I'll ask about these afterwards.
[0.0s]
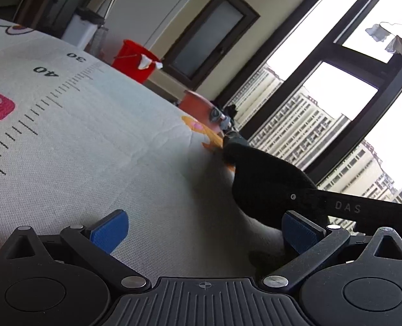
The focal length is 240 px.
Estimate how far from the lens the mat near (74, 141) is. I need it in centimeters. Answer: 19.0 cm
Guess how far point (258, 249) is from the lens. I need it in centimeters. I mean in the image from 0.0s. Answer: 26.6 cm
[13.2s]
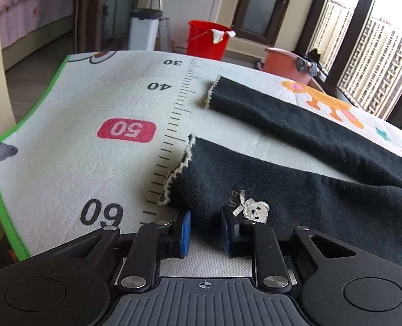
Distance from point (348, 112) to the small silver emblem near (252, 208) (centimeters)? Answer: 39.5 cm
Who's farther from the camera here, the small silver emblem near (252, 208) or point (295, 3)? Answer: point (295, 3)
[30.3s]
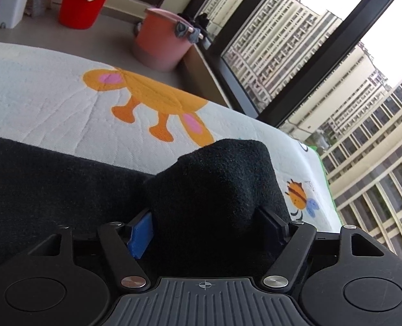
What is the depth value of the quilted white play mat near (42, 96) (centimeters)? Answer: 19.7 cm
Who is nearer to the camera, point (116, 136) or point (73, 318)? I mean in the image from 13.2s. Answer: point (73, 318)
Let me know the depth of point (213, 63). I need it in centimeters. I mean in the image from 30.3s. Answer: 137.3 cm
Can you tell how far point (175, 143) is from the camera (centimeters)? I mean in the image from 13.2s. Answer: 22.7 cm
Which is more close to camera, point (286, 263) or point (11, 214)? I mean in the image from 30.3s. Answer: point (286, 263)
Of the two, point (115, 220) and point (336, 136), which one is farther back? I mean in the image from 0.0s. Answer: point (336, 136)
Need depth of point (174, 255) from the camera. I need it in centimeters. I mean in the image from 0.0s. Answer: 17.9 cm
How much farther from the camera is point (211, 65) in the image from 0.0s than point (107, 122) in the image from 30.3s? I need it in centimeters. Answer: 184.5 cm
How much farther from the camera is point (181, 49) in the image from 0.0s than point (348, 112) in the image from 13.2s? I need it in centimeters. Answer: 153.2 cm
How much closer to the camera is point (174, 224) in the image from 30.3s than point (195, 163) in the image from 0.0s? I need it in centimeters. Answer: 18.9 cm
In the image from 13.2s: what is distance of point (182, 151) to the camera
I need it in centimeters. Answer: 22.2 cm
